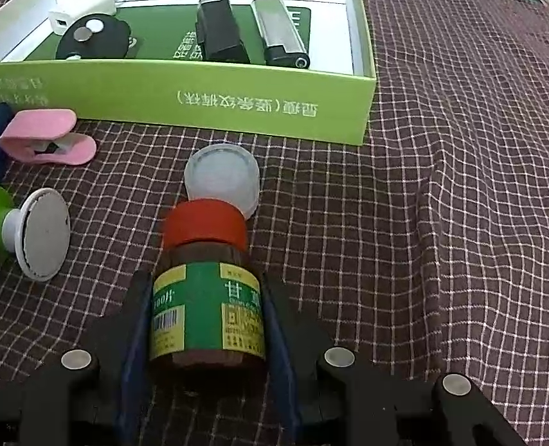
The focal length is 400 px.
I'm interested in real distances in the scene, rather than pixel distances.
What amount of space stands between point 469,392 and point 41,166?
184mm

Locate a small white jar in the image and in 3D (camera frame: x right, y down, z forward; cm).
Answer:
(223, 176), at (-1.8, -1.6, 13.9)

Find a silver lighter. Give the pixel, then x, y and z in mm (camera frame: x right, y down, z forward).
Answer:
(279, 35), at (6, -102, 200)

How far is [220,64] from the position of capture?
142 millimetres

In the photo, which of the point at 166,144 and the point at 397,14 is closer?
the point at 166,144

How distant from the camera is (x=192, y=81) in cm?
14.9

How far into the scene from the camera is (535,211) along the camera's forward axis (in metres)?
0.152

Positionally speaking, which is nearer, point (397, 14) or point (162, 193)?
point (162, 193)

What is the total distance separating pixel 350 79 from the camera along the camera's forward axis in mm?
140

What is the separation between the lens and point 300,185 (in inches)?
6.17

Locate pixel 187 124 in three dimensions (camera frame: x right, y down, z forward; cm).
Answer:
(-3.8, -4.4, 16.9)

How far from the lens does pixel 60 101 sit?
0.164 metres

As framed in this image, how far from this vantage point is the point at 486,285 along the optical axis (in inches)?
5.08

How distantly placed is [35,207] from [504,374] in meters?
0.170

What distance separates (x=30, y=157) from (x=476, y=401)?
0.629 ft

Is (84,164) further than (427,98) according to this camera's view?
No

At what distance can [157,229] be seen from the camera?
0.470 ft

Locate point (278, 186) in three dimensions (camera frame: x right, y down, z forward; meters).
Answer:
(0.001, -0.015, 0.156)

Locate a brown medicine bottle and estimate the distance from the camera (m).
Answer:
(209, 299), 0.099 m

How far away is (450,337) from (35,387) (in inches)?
4.57
